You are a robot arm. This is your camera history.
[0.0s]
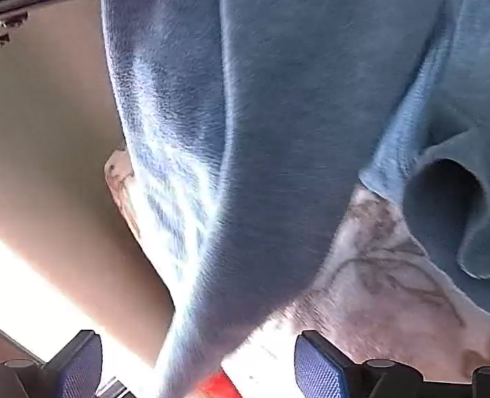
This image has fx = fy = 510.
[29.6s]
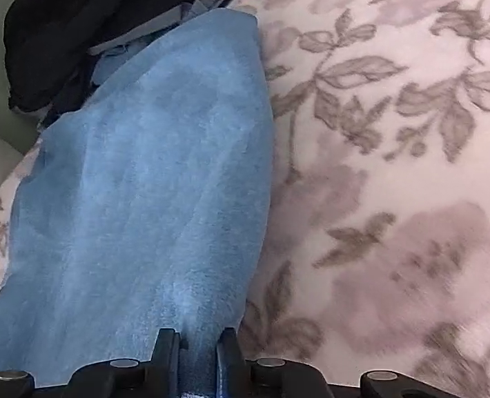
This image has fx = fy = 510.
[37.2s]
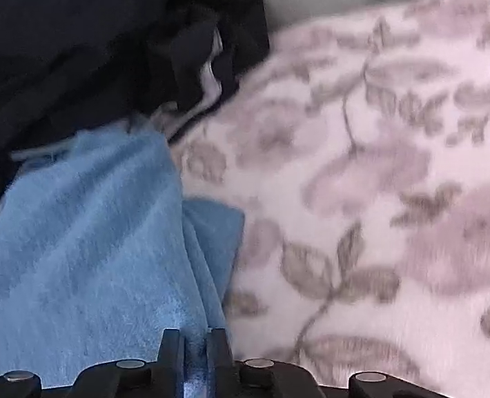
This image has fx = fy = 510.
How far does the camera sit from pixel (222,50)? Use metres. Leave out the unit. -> 0.363
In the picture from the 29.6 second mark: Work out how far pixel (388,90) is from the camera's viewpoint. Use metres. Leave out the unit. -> 0.260
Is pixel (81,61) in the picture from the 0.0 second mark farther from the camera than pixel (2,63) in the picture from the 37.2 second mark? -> yep
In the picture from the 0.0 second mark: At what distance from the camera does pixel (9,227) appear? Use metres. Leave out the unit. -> 0.420
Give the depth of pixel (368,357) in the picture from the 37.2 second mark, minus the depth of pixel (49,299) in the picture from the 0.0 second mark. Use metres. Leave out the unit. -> -0.279
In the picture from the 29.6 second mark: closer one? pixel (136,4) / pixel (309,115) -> pixel (309,115)
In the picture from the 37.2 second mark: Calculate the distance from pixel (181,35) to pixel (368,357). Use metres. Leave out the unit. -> 0.252
